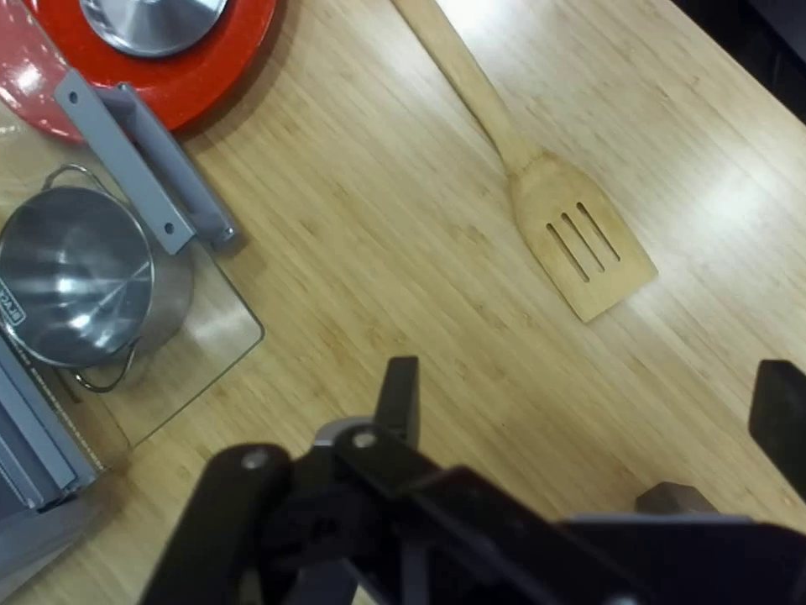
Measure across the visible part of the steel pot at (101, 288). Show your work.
True size: about 12.9 cm
Edge pixels: (8, 220), (161, 344)
Size in the image = sqrt((161 - 8)^2 + (344 - 220)^2) = 197 px
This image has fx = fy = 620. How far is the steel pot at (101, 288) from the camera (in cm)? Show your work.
Depth = focal length * true size / size in the image = 620 * 12.9 / 197 = 40.6 cm
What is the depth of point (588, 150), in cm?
41.0
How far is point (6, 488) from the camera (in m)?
0.394
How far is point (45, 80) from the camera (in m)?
0.444
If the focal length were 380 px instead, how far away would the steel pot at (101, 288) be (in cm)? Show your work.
Depth = focal length * true size / size in the image = 380 * 12.9 / 197 = 24.9 cm
